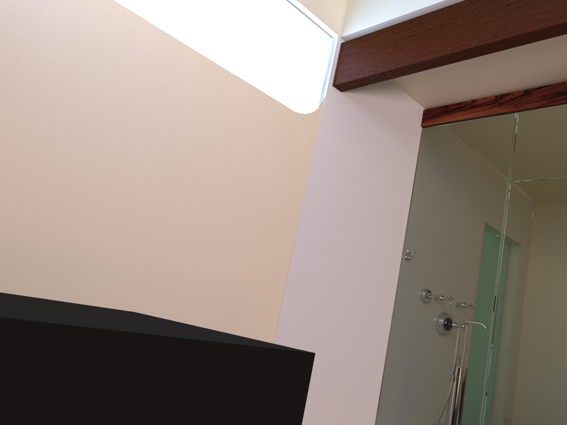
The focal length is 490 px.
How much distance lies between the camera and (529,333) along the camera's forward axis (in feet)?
8.90

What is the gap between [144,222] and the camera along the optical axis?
2.01m

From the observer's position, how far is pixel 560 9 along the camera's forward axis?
2.07 meters

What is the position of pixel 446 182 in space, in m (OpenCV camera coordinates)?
(1.11, -0.34, 3.34)

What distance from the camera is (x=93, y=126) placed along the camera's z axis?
6.15 ft

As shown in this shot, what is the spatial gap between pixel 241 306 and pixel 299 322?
43cm

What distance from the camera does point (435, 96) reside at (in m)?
3.45

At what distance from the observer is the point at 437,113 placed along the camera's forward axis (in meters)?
3.55

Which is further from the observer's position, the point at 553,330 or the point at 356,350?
the point at 356,350

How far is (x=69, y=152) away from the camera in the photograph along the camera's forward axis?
1.80m

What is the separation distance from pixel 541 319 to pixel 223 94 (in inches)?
81.5

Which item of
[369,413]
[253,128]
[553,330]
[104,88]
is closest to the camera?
[104,88]

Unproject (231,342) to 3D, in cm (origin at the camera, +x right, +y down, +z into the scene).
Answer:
(-10, 21, 95)

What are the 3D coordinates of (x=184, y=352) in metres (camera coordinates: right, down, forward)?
(-0.17, 0.21, 0.84)

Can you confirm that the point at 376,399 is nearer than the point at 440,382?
No

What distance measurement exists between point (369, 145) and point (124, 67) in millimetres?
1676

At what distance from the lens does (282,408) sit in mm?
1016

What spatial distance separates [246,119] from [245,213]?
18.2 inches

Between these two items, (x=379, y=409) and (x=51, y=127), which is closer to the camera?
(x=51, y=127)

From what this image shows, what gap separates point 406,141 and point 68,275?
8.17 ft

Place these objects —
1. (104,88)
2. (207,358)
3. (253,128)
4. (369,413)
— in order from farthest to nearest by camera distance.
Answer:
(369,413)
(253,128)
(104,88)
(207,358)

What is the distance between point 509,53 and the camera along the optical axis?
112 inches

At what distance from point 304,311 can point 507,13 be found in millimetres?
1766
